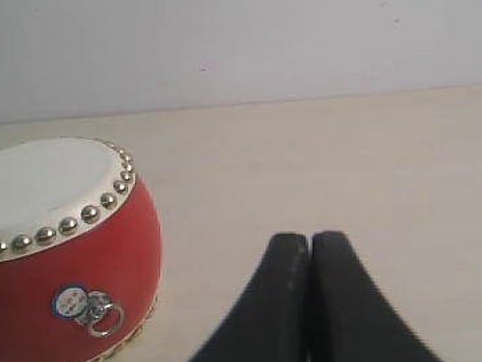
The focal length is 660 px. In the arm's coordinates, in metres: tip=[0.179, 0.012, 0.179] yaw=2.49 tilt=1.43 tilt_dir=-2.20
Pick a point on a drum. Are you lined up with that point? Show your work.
Drum: pixel (40, 234)
Spot straight below the gripper: below the picture
Gap right in the picture ~ -0.148 m
Gap up in the picture ~ 0.179 m
Picture right, in the arm's axes = (cos(yaw), sin(yaw)) = (cos(2.49), sin(2.49)) = (-0.795, 0.606)
Picture up, in the arm's axes = (-sin(yaw), cos(yaw)) = (-0.606, -0.795)
Move = gap right * picture right + gap up * picture up = -0.148 * (-0.795, 0.606) + 0.179 * (-0.606, -0.795) = (0.009, -0.232) m
Target = tip + move = (0.179, 0.012) + (0.009, -0.232) = (0.188, -0.220) m
Length of the move = sqrt(0.009**2 + (-0.232)**2) = 0.232 m
Lined up (within 0.02 m)? 0.232 >= 0.02, so no
